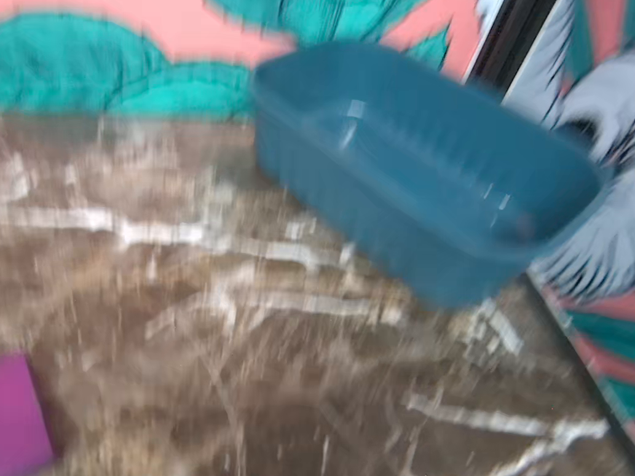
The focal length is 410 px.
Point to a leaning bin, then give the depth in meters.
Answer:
(341,212), 0.306 meters

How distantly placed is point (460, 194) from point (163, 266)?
0.26m

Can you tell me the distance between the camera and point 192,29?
1.291 feet

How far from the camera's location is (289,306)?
0.27 metres

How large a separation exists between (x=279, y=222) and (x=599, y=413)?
0.23 meters

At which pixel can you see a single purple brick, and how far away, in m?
(12, 418), 0.171 m

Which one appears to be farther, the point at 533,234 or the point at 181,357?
the point at 533,234

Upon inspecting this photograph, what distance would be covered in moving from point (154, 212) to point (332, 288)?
14.2 cm

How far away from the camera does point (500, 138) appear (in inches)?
14.54

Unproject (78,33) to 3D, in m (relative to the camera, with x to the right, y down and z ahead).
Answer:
(-0.217, -0.171, 0.368)

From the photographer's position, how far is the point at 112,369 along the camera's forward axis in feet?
0.70

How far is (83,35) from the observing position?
37.1cm

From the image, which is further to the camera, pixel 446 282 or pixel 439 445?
pixel 446 282

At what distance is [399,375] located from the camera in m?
0.25

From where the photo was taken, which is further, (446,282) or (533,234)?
(533,234)

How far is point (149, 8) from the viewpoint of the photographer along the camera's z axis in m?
0.37

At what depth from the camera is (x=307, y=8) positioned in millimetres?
410

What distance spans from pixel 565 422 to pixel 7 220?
1.239 ft

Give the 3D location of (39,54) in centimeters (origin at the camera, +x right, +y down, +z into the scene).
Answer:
(-25.9, -15.7, 36.9)
